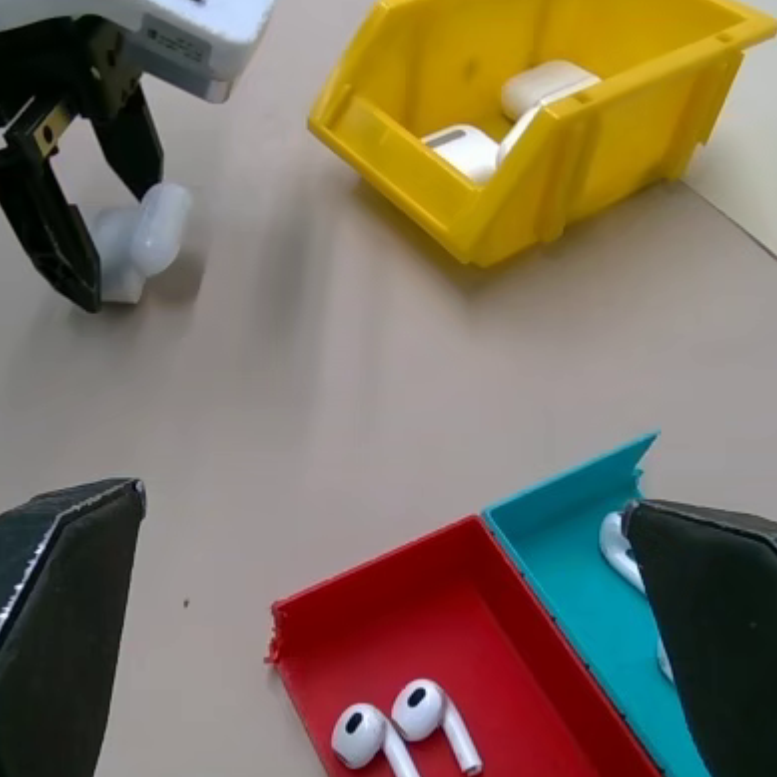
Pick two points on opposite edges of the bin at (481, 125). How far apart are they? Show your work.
True span ≈ 19.0 cm
Endpoints: (310, 125), (712, 125)
Span in pixels = 712 - 310 = 402 px
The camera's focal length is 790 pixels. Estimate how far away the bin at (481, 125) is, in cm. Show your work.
Distance from the camera = focal length · true span / span in pixels = 790 · 19.0 / 402 = 37.3 cm
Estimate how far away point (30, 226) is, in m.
0.29
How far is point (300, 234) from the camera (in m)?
0.37
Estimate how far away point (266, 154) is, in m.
0.41
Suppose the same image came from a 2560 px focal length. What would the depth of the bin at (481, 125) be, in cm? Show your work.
Distance from the camera = focal length · true span / span in pixels = 2560 · 19.0 / 402 = 121.0 cm
